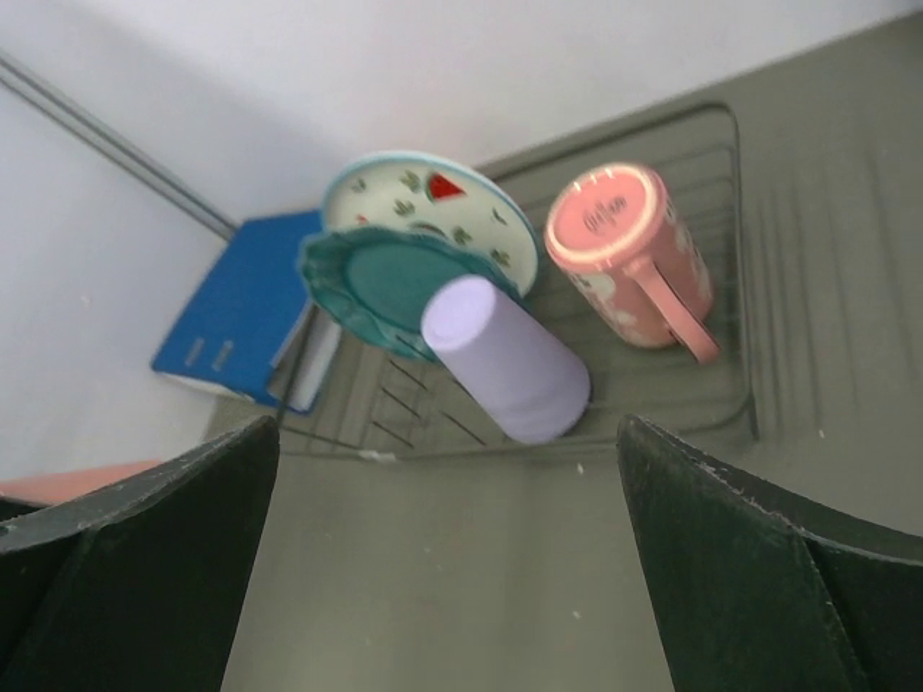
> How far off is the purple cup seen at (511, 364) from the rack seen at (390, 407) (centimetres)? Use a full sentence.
Between the rack seen at (390, 407) and the purple cup seen at (511, 364), the distance is 25.7 cm.
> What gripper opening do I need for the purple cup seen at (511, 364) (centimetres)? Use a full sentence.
The breadth of the purple cup seen at (511, 364) is about 7.1 cm.
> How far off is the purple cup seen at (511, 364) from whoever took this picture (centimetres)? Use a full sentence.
From the lens, the purple cup seen at (511, 364) is about 38.7 cm away.
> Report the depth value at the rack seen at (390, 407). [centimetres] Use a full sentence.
The depth of the rack seen at (390, 407) is 61.2 cm.
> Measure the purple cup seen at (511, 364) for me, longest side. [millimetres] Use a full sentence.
The span of the purple cup seen at (511, 364) along its longest direction is 146 mm.
